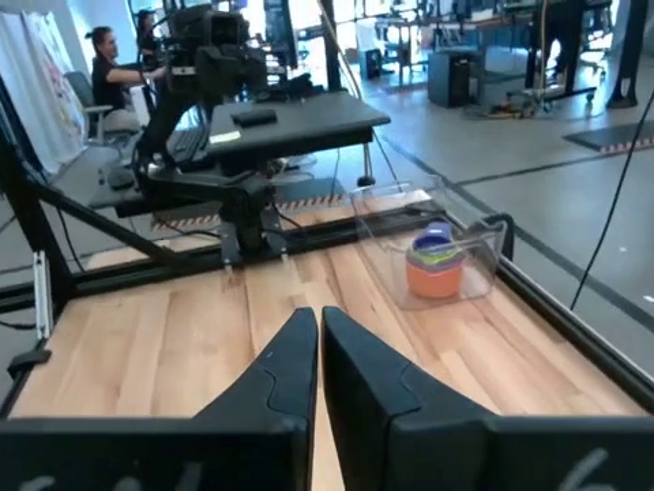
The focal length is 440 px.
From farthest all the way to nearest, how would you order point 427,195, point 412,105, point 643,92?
1. point 412,105
2. point 643,92
3. point 427,195

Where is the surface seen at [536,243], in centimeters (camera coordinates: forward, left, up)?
(246.9, -110.2, 1.1)

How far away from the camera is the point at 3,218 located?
359.0cm

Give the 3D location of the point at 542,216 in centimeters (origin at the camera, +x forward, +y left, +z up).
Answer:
(272.6, -125.4, 17.1)

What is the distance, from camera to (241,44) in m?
0.645

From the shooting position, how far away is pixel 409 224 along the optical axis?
2.906ft

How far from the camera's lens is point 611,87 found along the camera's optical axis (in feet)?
15.124

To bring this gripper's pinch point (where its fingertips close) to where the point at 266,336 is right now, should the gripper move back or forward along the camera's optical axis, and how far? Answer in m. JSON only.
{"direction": "forward", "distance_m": 0.535}

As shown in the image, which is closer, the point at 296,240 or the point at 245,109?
the point at 296,240

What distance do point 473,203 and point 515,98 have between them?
2577mm

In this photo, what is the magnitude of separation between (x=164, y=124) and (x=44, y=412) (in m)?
0.522

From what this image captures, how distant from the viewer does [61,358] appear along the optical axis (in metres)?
0.635

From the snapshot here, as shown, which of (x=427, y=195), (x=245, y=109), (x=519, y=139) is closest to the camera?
(x=427, y=195)

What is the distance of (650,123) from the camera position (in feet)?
12.917

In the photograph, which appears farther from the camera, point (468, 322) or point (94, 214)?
point (94, 214)

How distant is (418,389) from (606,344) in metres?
0.585

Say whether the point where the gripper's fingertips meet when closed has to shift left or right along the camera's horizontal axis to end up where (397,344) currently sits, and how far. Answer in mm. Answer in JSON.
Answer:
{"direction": "right", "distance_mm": 93}

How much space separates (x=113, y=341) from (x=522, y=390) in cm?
57.2

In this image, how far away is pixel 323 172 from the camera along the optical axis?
363.3 centimetres

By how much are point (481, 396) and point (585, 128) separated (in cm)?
419.8

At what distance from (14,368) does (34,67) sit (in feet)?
16.774

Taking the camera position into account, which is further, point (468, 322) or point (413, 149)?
point (413, 149)

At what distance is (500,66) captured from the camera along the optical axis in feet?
17.238

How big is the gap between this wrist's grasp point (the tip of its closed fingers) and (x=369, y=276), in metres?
0.655

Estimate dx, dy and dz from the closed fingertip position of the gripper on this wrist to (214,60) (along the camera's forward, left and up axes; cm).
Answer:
(48.2, 15.3, 27.2)

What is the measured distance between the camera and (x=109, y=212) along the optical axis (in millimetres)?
1098

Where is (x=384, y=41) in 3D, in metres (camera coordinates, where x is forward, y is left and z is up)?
(5.605, -0.705, 2.536)
